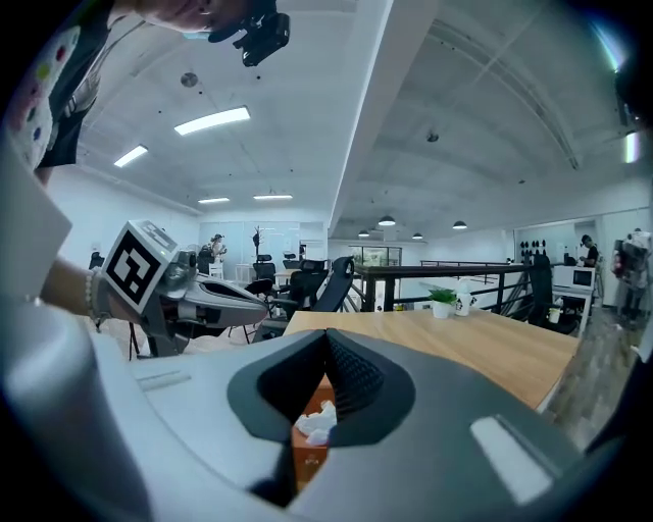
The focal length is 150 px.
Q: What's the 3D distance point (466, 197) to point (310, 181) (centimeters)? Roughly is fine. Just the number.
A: 558
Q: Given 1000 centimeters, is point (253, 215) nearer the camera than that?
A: yes
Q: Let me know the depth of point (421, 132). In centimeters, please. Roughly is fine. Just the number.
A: 226
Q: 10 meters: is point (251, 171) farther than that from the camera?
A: no
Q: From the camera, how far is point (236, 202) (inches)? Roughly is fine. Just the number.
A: 202
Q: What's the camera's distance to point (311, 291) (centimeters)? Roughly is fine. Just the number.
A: 192
